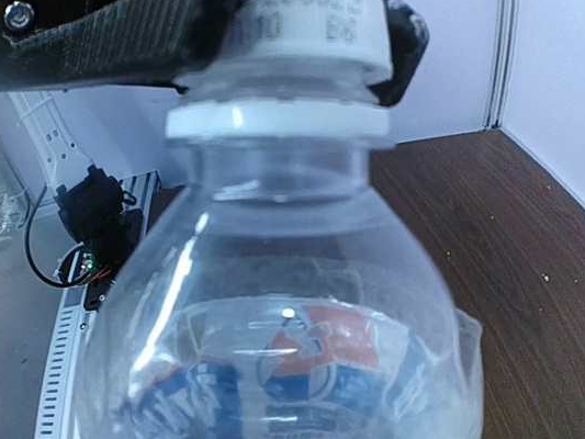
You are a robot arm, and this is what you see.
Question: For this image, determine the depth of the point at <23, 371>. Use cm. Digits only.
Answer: 37.0

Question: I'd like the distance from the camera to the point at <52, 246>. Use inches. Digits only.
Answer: 21.7

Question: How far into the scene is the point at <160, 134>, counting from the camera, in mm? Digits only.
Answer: 645

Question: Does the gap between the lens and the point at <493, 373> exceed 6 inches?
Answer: yes

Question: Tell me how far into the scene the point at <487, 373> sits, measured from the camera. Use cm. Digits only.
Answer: 32.8

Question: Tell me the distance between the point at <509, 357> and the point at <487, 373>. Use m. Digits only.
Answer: 0.035

